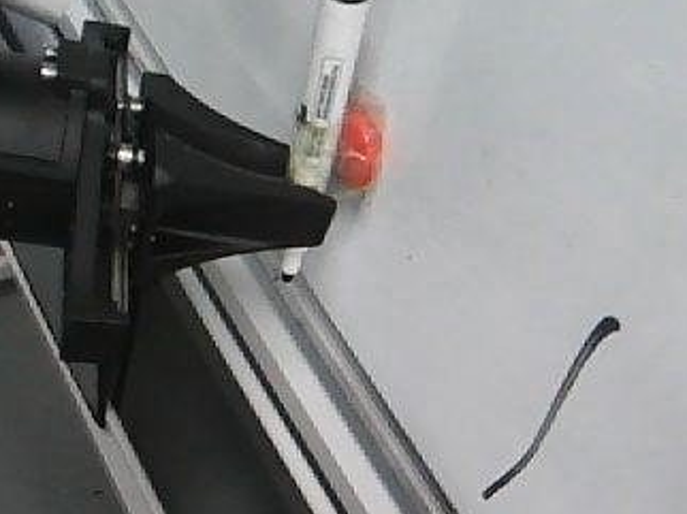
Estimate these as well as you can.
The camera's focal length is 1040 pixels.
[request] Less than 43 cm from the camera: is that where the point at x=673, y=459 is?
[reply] Yes
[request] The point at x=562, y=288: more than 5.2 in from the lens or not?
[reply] Yes
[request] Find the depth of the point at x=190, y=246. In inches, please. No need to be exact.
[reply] ~14 in
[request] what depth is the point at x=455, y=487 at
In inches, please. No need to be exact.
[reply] ~15 in
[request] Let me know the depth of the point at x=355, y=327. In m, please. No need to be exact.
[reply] ~0.41 m
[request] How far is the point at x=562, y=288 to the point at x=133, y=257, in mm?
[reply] ~137 mm
